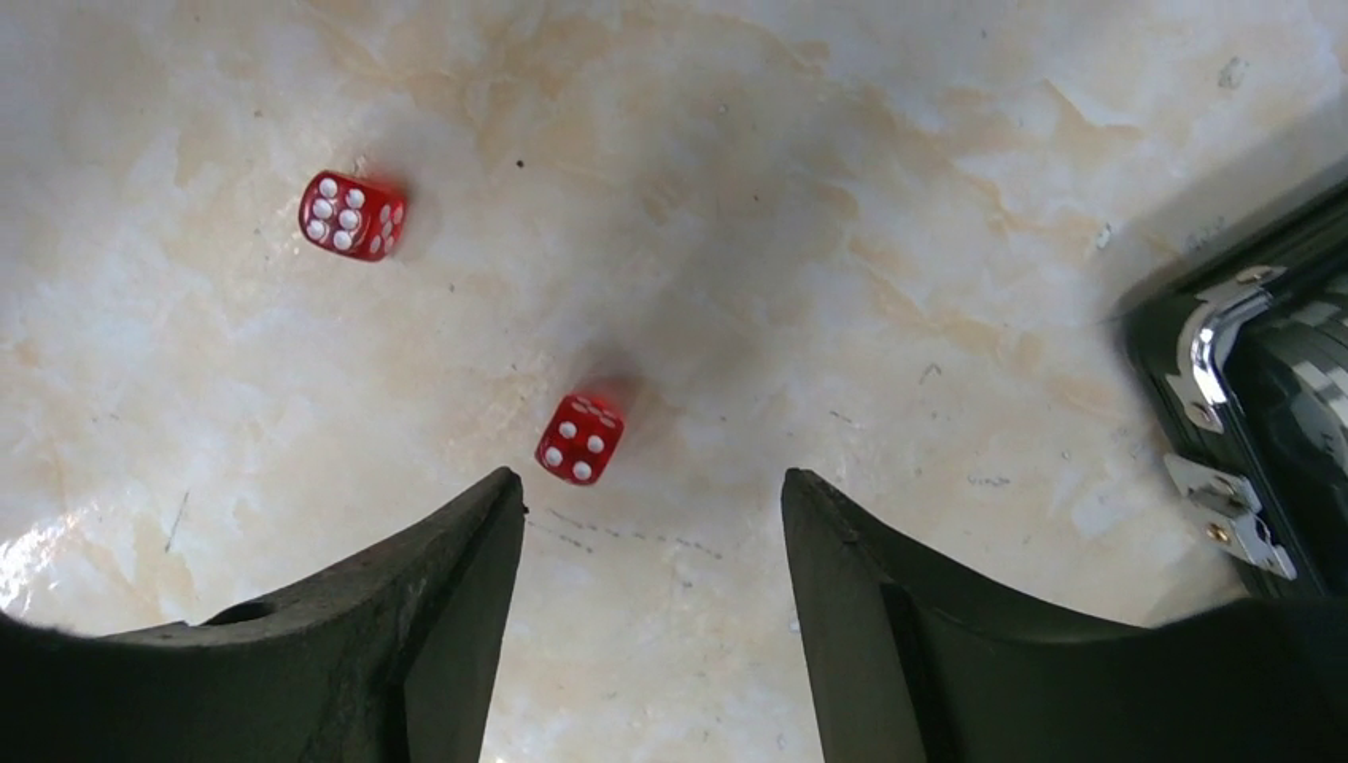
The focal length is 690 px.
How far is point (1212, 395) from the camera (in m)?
0.145
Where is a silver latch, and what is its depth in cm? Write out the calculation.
Pixel: (1223, 504)
Endpoints: (1204, 530), (1259, 502)
Size in the image = sqrt((1259 - 1204)^2 + (530 - 502)^2) = 62 px
True size ≈ 1.3 cm
Distance from the camera = focal length * true size / size in the image = 690 * 1.3 / 62 = 14.5 cm
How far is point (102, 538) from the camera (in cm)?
19.2
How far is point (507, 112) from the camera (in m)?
0.169
